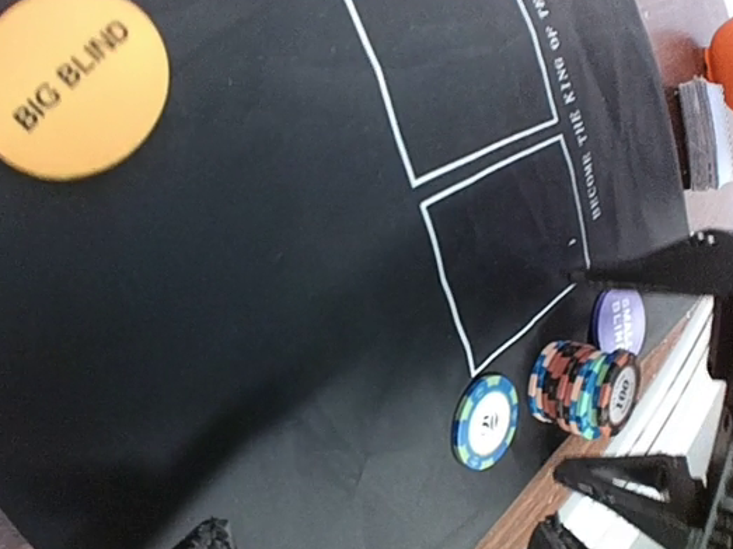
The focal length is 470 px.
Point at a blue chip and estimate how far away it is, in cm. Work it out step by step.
Location: (484, 426)
Endpoints: (470, 468), (501, 375)
Size in pixels = √((501 - 470)² + (468 - 375)²) = 98 px
Physical size ≈ 4.0 cm
Depth = focal length × physical size / size in pixels = 470 × 4.0 / 98 = 19.2 cm
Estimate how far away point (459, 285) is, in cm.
16.8
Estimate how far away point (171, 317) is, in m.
0.108
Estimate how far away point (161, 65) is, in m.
0.097
